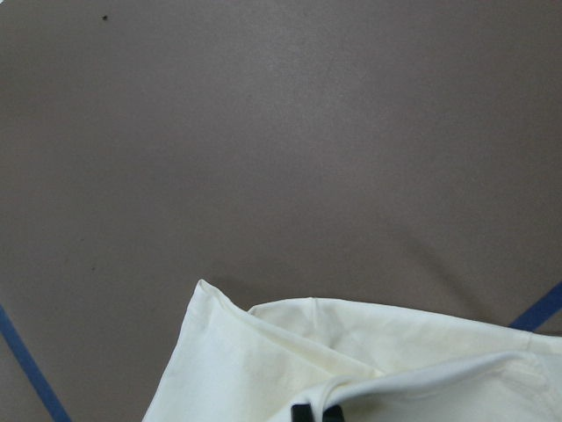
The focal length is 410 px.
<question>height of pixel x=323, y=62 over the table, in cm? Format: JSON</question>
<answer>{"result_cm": 0.0}</answer>
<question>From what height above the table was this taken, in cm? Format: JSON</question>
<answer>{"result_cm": 23.9}</answer>
